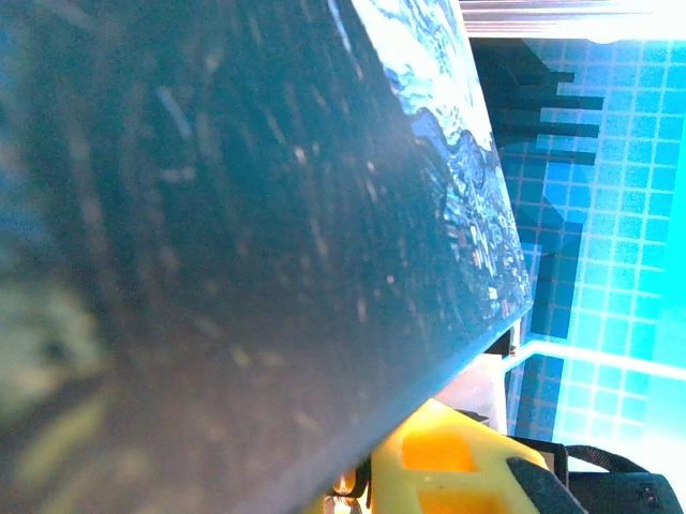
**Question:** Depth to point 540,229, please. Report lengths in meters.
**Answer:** Around 0.634 m.

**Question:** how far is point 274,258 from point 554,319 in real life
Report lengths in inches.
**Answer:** Around 26.1 in.

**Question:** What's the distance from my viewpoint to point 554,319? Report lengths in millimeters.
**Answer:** Around 619 mm.

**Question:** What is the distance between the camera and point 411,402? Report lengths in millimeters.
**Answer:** Around 67 mm.

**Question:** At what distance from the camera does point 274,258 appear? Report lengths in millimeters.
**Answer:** Around 48 mm.

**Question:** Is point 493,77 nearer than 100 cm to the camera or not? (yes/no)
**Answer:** Yes.

